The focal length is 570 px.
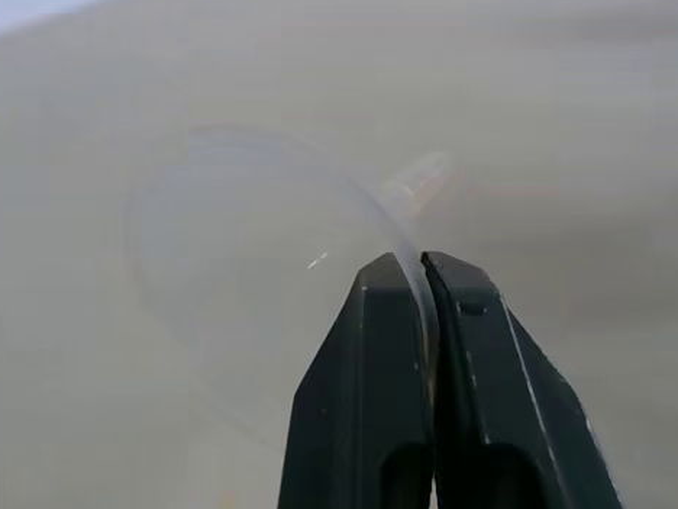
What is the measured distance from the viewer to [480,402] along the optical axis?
6.2 cm

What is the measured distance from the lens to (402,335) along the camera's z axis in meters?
0.069

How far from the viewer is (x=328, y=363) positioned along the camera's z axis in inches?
2.70

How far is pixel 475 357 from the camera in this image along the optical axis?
66mm

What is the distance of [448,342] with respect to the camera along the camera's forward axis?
0.231 feet
